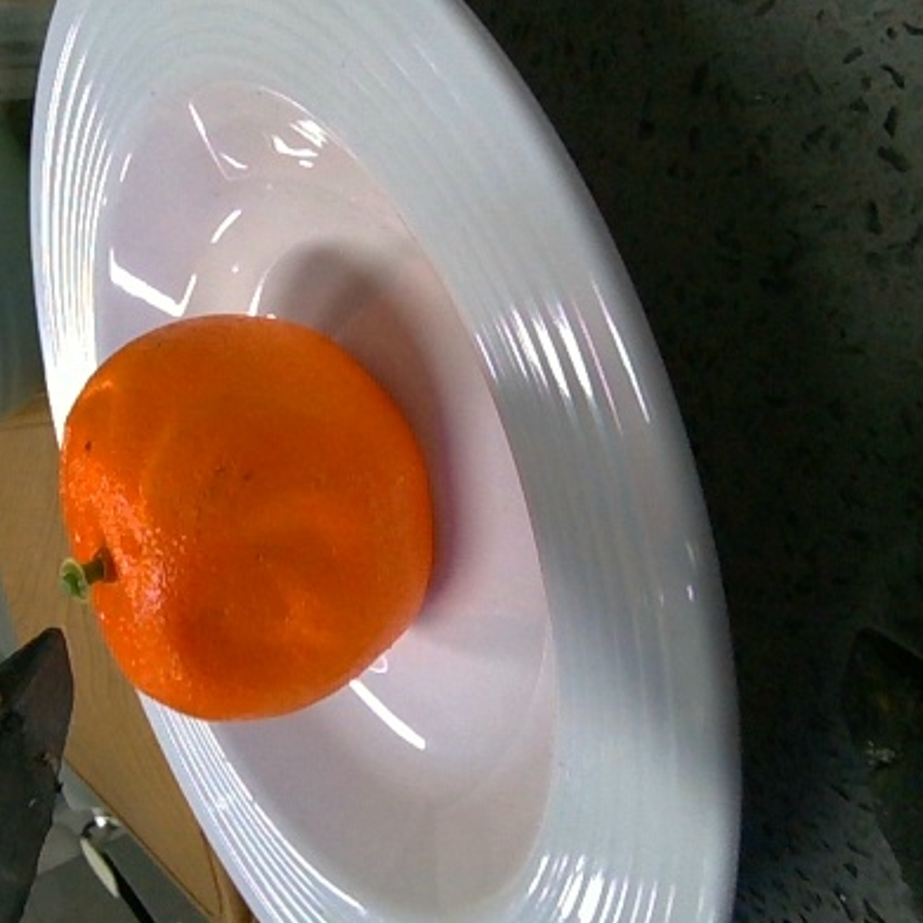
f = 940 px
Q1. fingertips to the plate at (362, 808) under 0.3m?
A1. yes

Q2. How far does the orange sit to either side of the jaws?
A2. 0.026m to the left or so.

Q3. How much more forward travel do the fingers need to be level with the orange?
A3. Looks like 0.047m.

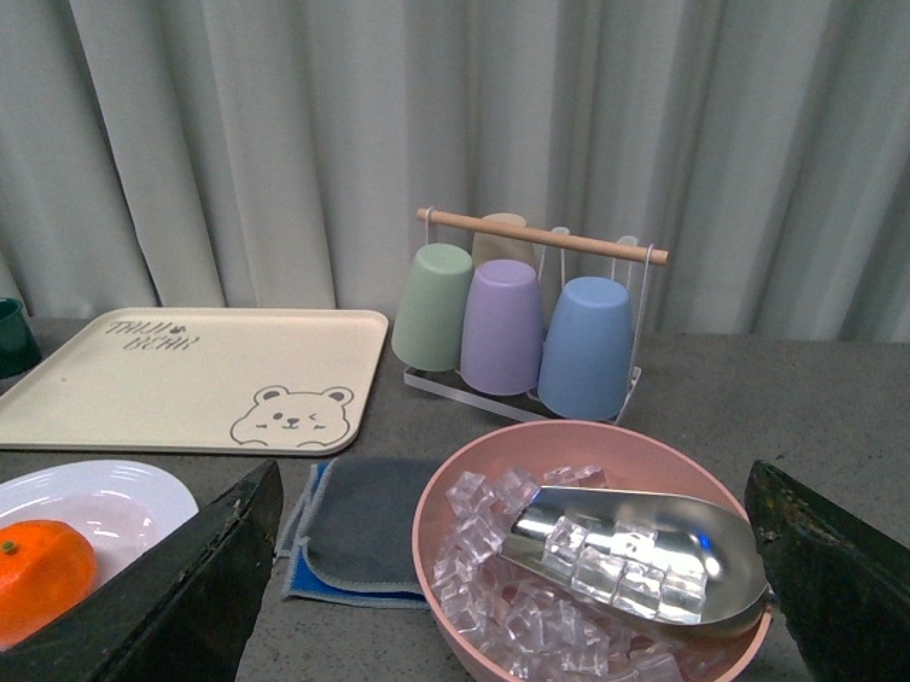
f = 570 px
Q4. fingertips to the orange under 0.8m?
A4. yes

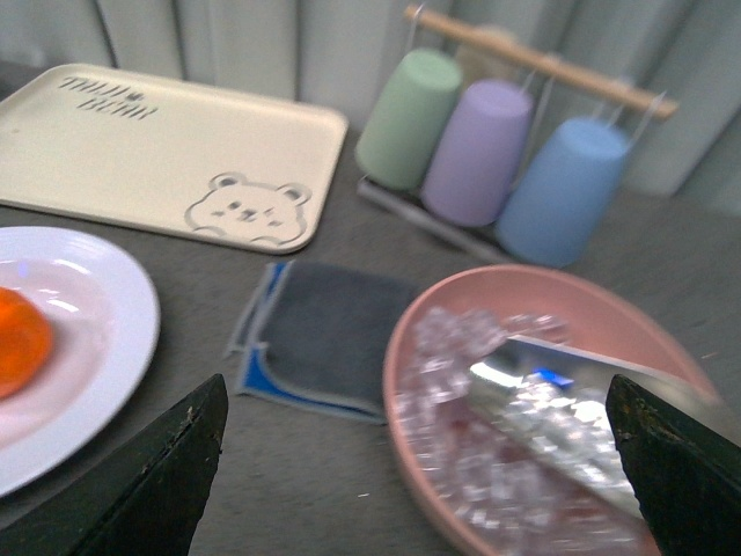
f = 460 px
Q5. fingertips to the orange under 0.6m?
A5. yes

